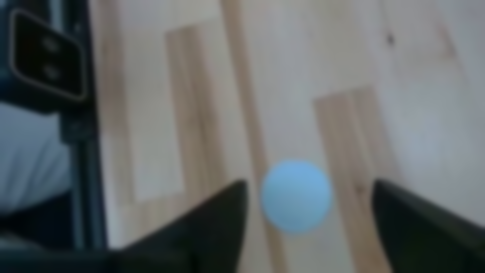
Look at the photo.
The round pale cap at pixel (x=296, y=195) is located 0.007m from the end effector's fingertips.
